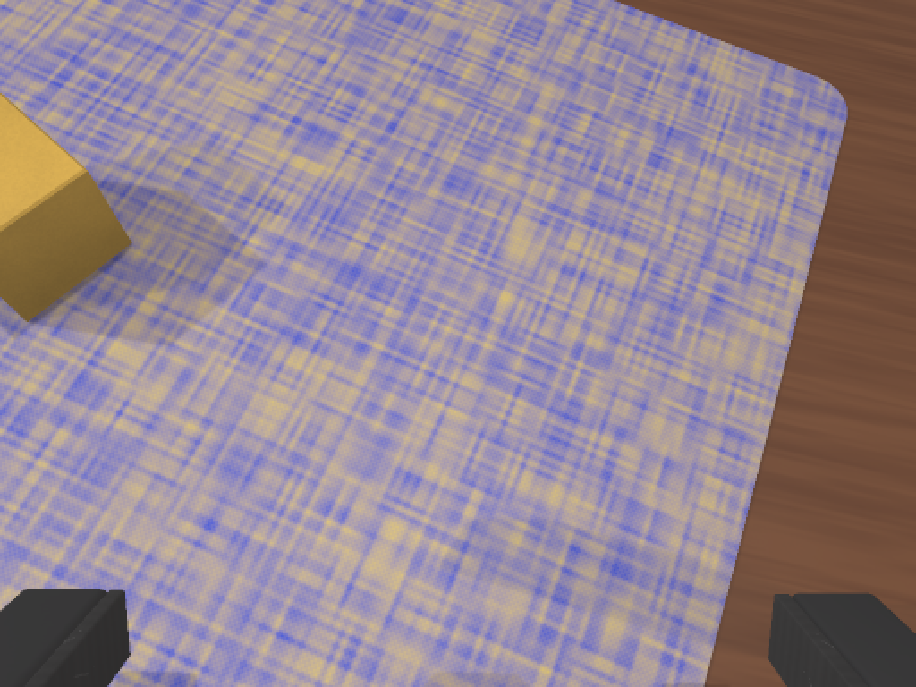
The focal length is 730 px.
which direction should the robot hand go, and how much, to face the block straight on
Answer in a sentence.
That's 95 millimetres left and 61 millimetres up.

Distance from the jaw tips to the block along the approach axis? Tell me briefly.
About 72 millimetres, forward only.

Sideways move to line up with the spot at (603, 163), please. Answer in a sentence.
I'd say 47 millimetres right.

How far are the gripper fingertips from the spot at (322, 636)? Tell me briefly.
About 65 millimetres.

